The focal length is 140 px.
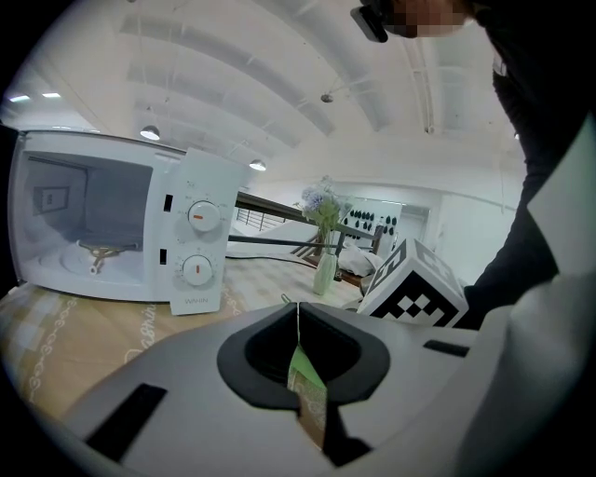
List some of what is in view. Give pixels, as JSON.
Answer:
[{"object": "plate", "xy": [303, 364]}]

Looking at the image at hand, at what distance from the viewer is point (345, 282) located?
0.553 m

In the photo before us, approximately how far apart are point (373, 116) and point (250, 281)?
383.7 cm

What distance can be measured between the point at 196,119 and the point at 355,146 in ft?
15.317

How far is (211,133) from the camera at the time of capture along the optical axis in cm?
374.3

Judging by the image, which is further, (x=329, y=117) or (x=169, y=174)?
(x=329, y=117)

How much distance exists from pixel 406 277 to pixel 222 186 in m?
0.219

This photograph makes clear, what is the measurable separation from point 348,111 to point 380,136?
936 mm

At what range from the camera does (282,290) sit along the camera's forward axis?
0.380m

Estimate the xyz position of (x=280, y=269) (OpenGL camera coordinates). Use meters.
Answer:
(-0.060, -0.129, -0.531)

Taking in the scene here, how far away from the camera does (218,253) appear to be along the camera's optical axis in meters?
0.192

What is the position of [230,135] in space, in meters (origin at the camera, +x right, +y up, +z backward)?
(-2.226, 3.408, -3.928)

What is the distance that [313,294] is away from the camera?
396mm

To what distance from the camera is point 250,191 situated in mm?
6020

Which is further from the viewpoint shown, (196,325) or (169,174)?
(196,325)

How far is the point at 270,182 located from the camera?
5151mm

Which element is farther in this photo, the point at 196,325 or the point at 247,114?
the point at 247,114

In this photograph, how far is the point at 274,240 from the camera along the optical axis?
88.7 cm
